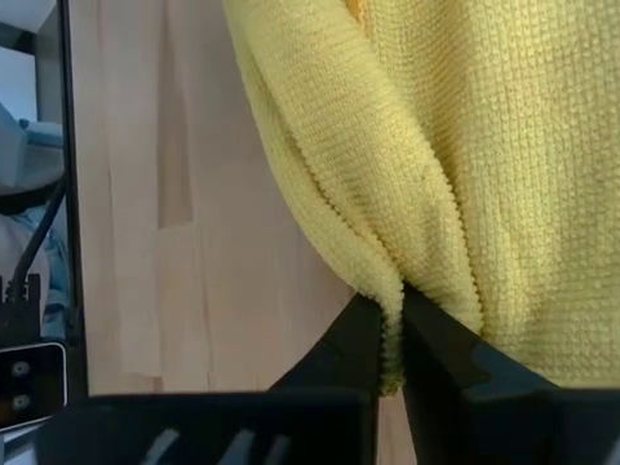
Input: Where along the depth axis is the spot at (523, 311), counting from the camera?
a) 2.7 centimeters b) 4.8 centimeters c) 8.7 centimeters d) 15.7 centimeters
Output: c)
Input: Please determine how far apart the spot at (335, 366) and the spot at (523, 311) are.
a) 4.8 centimeters b) 9.4 centimeters
Output: a)
Input: How far away from the viewer does the spot at (599, 189) sit?
a) 7.8 centimeters b) 3.6 centimeters c) 0.8 centimeters d) 1.7 centimeters
Output: a)
Input: Camera distance of the spot at (335, 366)?
a) 12.0 centimeters b) 6.5 centimeters c) 3.5 centimeters
Output: b)
